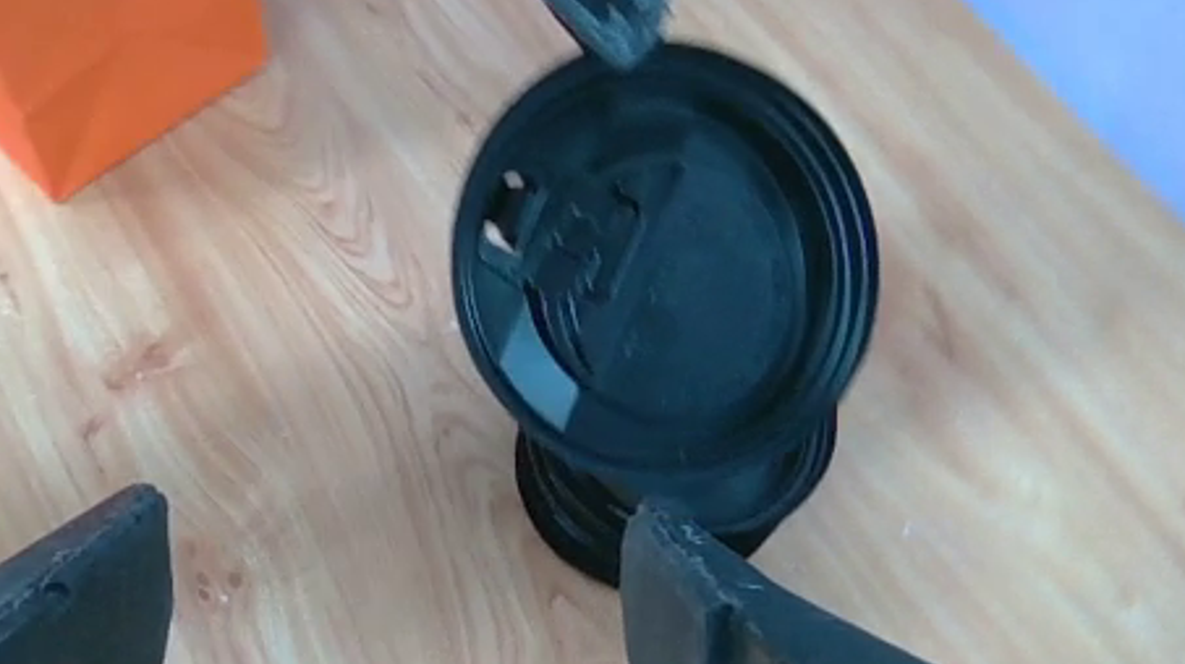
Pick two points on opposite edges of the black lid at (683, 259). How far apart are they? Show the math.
Physical span ≈ 9.0 cm
Edge pixels: (455, 295), (871, 230)
Apparent span = √((871 − 455)² + (295 − 230)²) = 421 px
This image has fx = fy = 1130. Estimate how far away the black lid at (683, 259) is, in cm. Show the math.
Depth = focal length × physical span / apparent span = 1130 × 9.0 / 421 = 24.2 cm
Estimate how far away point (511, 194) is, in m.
0.238
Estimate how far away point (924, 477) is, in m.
0.416
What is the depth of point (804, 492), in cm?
32.9
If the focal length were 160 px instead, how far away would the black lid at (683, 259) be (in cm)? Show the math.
Depth = focal length × physical span / apparent span = 160 × 9.0 / 421 = 3.4 cm
